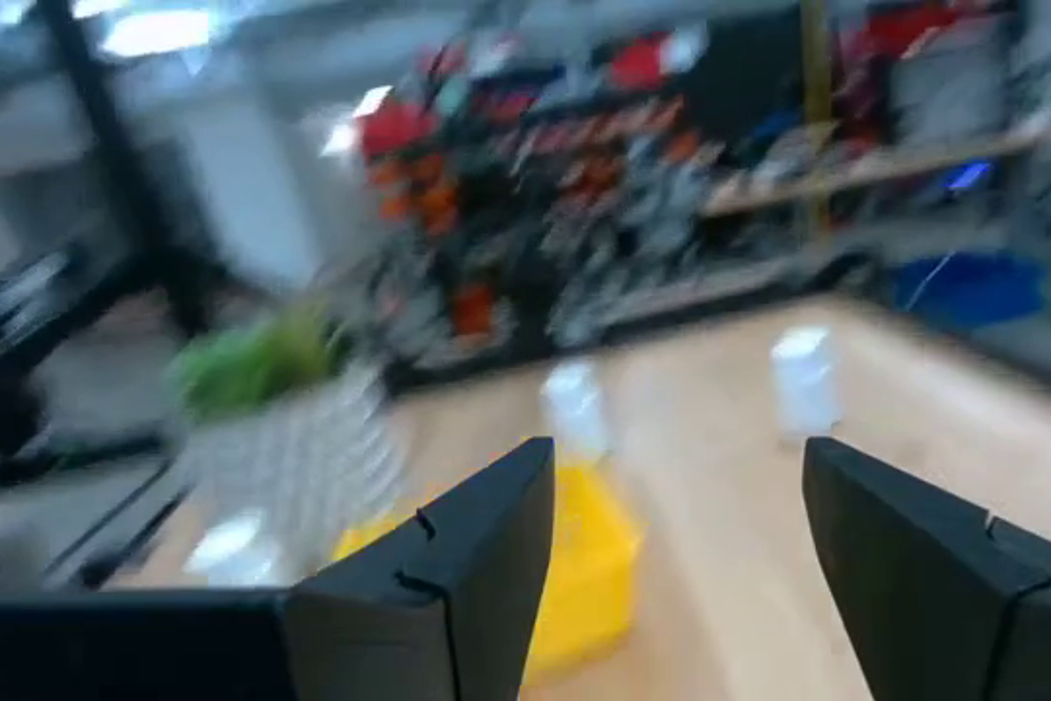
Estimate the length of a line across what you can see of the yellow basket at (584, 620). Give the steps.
True size ≈ 8.9 cm
Edge pixels: (576, 660), (604, 481)
Apparent size = √((604 − 576)² + (660 − 481)²) = 181 px
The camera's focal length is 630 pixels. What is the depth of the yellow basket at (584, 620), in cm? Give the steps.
Depth = focal length × true size ÷ apparent size = 630 × 8.9 ÷ 181 = 31.0 cm
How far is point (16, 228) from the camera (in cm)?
318.9
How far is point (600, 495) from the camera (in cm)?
33.9
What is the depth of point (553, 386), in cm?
49.2
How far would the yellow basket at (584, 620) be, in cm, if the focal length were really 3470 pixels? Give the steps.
Depth = focal length × true size ÷ apparent size = 3470 × 8.9 ÷ 181 = 170.6 cm
